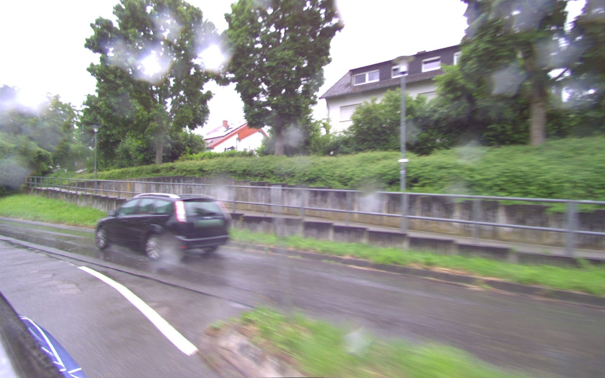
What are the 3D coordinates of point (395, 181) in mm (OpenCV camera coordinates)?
(3200, -213, 10247)

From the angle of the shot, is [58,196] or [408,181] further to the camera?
[58,196]

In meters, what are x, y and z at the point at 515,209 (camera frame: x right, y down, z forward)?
(5.28, 0.51, 7.62)

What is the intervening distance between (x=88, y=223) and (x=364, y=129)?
47.3 feet

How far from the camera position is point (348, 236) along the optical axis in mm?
7902

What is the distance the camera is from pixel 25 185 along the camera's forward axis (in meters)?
27.2

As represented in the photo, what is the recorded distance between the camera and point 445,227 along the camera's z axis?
8.57 meters

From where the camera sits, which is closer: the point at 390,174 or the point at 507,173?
the point at 507,173

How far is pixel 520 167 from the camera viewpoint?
26.6ft

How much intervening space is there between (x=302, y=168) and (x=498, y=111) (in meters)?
8.79

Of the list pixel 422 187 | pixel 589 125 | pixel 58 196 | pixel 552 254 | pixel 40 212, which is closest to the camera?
pixel 552 254

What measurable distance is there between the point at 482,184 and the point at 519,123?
23.5ft

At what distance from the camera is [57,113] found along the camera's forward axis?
1724 inches

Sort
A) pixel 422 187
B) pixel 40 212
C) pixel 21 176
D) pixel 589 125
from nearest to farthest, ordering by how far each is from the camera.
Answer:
pixel 422 187
pixel 589 125
pixel 40 212
pixel 21 176

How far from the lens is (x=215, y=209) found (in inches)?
251

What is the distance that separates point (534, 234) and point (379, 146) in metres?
9.56

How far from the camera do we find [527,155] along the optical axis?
8429 millimetres

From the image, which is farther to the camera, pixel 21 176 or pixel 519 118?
pixel 21 176

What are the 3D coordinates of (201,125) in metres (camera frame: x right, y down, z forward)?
(-6.57, -4.13, 21.46)

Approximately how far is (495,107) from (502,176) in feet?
22.6

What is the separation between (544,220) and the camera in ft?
23.8

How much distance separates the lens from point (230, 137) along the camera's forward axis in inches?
1735

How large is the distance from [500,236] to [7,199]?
1294 inches
